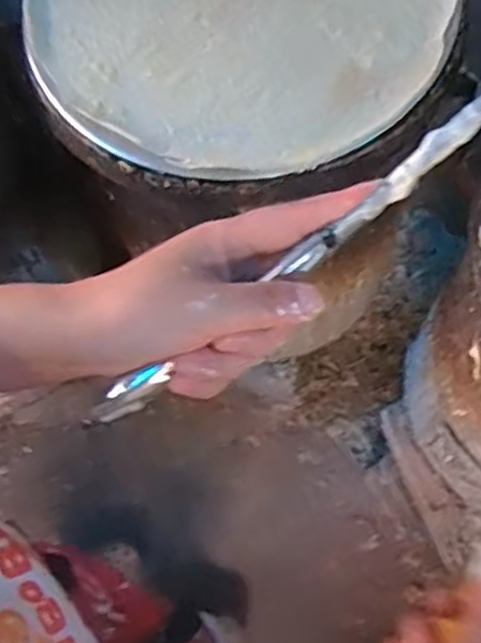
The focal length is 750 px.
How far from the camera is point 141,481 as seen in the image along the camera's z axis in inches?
57.13

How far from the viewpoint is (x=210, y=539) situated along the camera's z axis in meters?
1.407

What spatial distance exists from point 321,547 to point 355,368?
335 mm

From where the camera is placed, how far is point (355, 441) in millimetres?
1386

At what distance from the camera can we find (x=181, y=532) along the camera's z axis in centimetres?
142.0

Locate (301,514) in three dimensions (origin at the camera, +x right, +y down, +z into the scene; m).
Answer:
(0.111, 0.352, 1.374)

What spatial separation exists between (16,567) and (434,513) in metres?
0.760

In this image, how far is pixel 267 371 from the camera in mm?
1061

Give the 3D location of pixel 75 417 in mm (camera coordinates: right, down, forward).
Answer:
(-316, 184, 1434)

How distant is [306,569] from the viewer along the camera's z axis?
4.421ft

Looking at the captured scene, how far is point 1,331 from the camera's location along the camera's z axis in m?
0.355

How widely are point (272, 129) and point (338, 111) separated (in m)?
0.056

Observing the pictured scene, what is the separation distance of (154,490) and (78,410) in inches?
8.53

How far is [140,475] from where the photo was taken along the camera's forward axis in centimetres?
145.2

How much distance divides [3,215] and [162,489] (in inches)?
32.01

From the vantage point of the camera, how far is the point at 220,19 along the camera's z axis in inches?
24.80

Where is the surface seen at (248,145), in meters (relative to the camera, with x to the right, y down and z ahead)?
(0.007, -0.141, 0.593)
